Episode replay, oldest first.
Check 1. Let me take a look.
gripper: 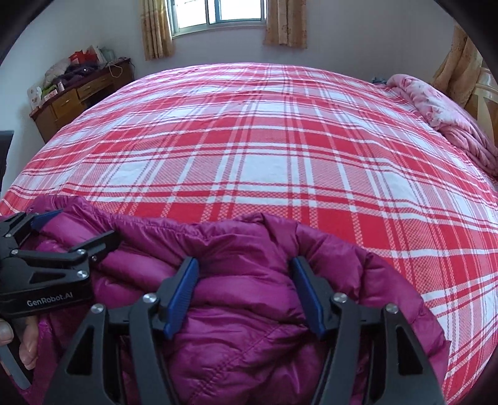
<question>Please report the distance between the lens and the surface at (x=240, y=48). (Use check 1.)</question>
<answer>1267 mm.</answer>
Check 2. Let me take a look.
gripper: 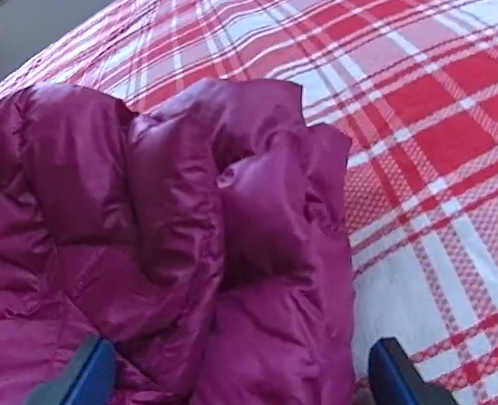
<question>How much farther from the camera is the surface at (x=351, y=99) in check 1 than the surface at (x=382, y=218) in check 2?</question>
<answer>196 mm.</answer>
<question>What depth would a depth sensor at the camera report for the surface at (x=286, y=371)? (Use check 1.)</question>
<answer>74 mm.</answer>
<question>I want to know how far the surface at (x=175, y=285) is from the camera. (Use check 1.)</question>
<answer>86 mm.</answer>
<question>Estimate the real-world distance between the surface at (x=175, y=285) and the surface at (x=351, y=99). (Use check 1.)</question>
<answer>522 mm.</answer>
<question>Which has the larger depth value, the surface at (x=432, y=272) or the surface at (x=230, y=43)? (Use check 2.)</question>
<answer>The surface at (x=230, y=43).</answer>
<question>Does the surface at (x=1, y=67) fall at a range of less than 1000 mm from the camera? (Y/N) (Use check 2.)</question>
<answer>N.</answer>
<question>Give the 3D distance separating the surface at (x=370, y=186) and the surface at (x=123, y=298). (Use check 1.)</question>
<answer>227 mm.</answer>
